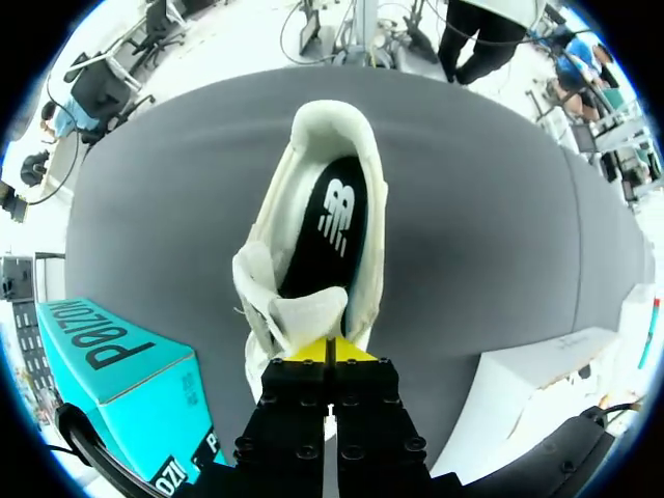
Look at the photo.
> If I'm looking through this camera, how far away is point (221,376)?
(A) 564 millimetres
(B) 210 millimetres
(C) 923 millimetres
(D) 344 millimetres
B
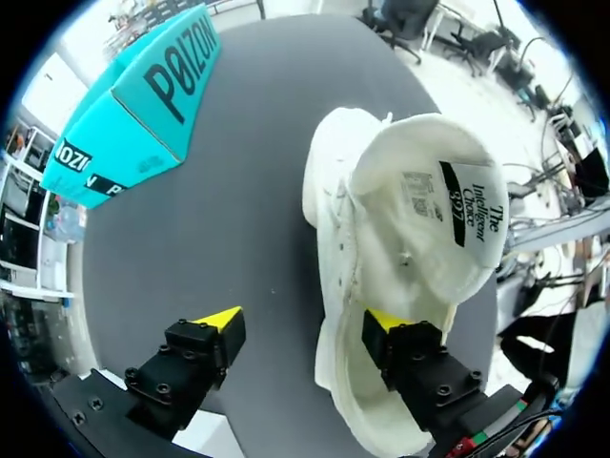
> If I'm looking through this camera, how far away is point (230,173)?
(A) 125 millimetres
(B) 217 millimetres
B
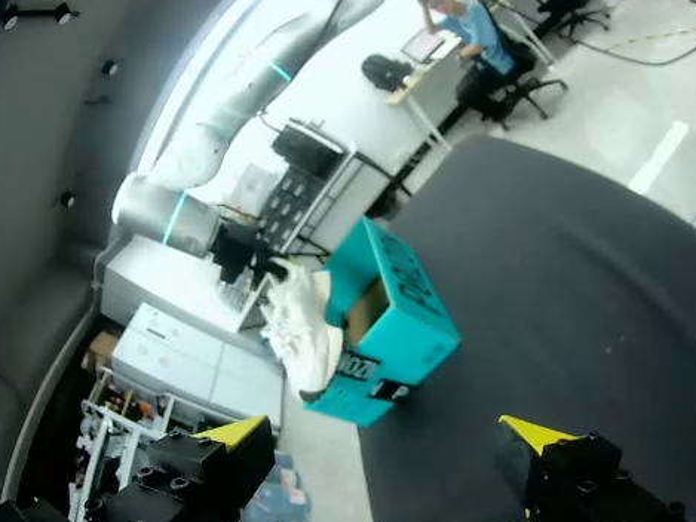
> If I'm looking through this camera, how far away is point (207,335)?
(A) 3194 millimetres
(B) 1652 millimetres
A
